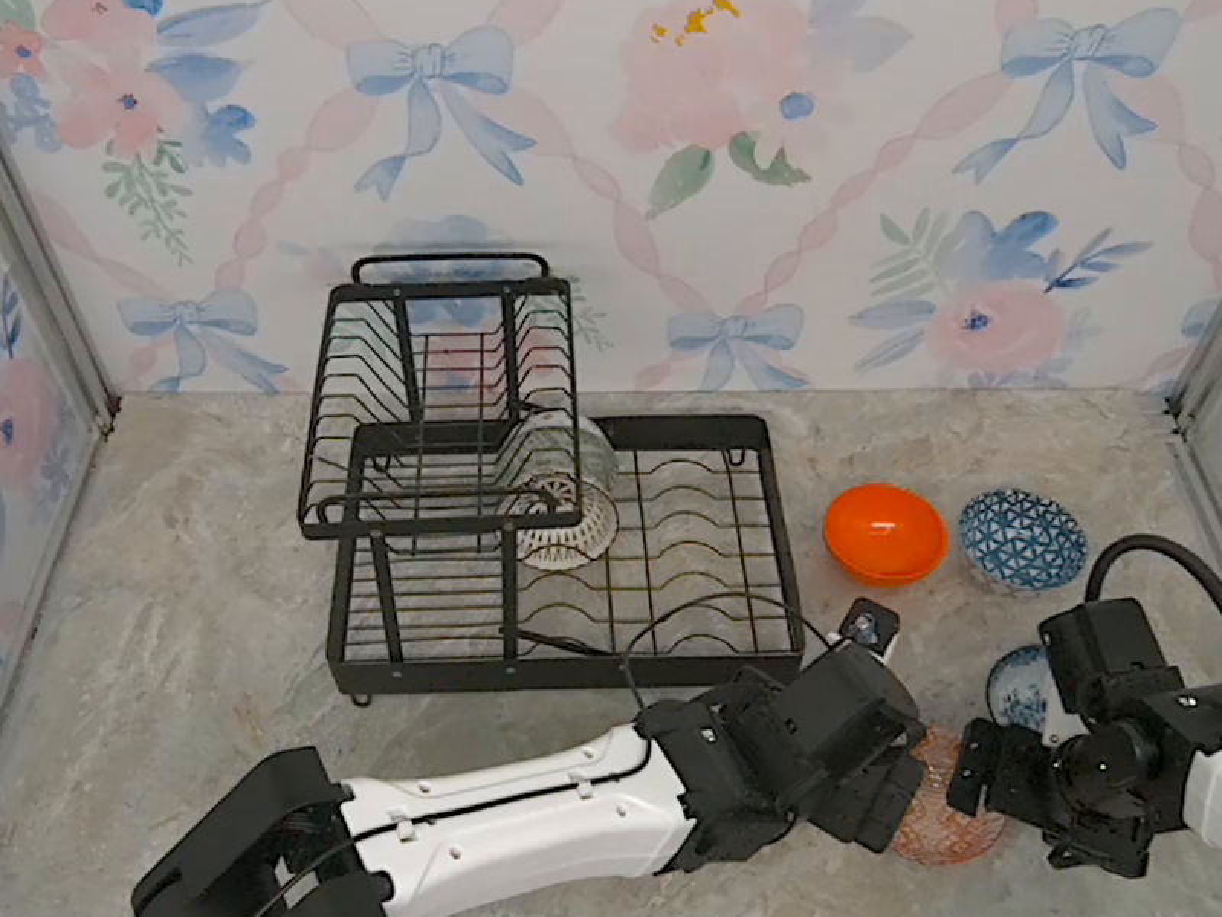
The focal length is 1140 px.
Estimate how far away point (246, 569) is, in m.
1.09
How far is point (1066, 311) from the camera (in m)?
1.17
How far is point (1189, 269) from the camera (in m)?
1.13
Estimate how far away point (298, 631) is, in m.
1.05
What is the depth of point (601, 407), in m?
1.22
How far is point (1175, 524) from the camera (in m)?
1.12
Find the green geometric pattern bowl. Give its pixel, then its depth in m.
(590, 451), 1.096 m
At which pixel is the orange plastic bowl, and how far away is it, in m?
(876, 535), 1.080 m
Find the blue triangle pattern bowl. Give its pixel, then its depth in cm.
(1011, 540), 109.3 cm
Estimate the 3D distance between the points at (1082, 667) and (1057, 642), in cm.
2.3
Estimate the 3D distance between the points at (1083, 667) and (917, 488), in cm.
46.2
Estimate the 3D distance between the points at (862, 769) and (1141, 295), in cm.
74.9
